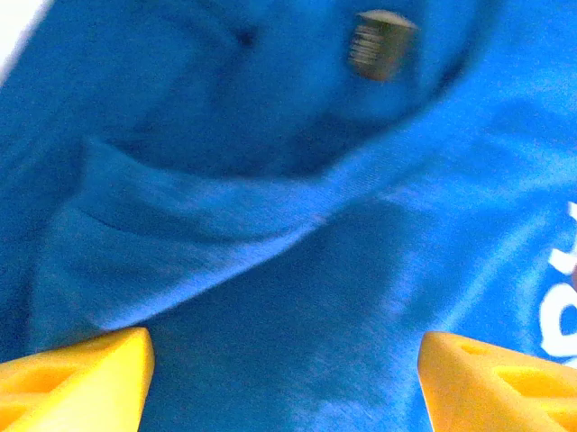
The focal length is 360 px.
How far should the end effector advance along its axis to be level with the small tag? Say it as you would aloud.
Fifty-three millimetres
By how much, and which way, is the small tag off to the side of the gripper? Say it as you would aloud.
Twenty-eight millimetres right
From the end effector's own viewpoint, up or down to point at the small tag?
Up
